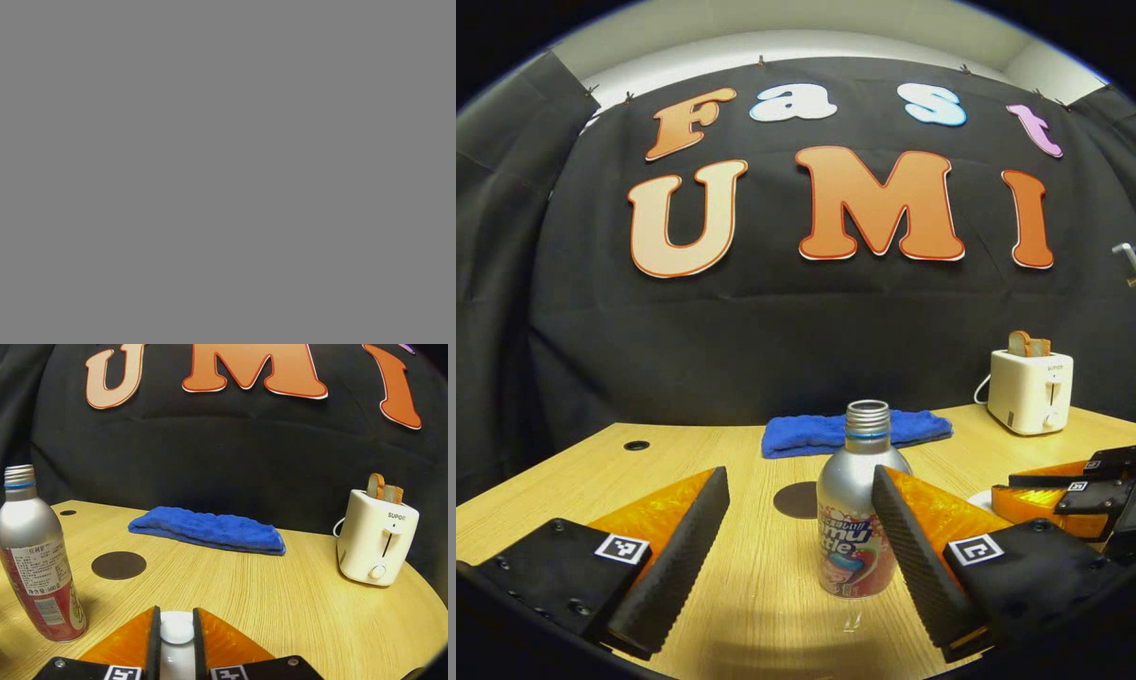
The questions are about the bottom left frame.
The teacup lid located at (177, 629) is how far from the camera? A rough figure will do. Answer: 12 centimeters
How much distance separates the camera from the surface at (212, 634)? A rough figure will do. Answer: 11 centimeters
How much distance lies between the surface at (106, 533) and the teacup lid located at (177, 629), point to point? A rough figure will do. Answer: 41 centimeters
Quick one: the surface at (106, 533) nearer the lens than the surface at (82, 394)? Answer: yes
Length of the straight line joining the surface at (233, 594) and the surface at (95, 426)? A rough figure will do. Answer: 70 centimeters
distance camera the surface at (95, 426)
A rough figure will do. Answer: 56 centimeters
